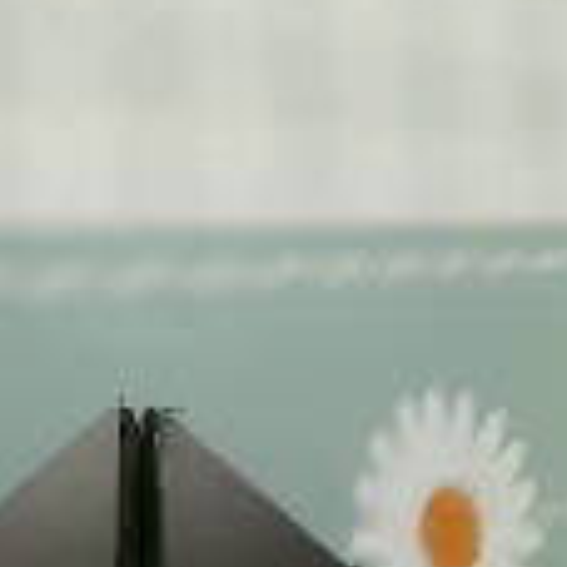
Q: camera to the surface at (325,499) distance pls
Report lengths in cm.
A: About 49.6 cm from the camera.
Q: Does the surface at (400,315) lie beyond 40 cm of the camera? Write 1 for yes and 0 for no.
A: 1
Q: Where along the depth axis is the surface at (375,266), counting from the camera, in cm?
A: Roughly 52.7 cm from the viewpoint.
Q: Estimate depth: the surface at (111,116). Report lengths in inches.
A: It's about 17.6 in away.
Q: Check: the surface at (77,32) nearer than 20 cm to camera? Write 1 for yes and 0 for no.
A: 0
